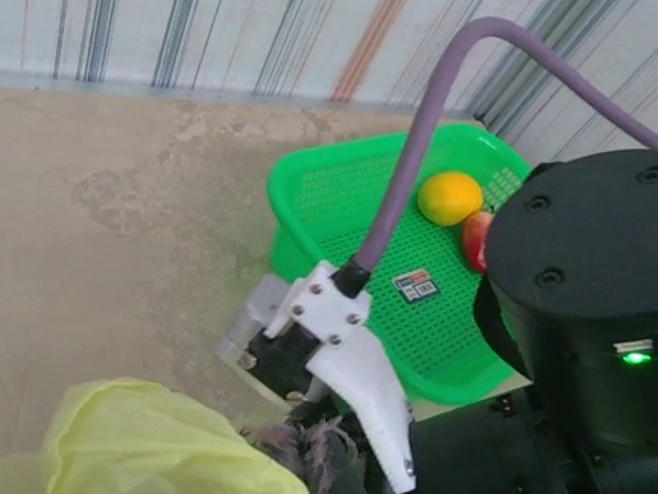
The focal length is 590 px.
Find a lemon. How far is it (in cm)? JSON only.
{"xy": [450, 195], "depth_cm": 68.9}
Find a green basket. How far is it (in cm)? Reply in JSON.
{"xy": [325, 190], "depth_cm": 59.8}
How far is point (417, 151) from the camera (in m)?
0.174
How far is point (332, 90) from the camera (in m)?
0.836
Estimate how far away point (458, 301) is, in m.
0.650
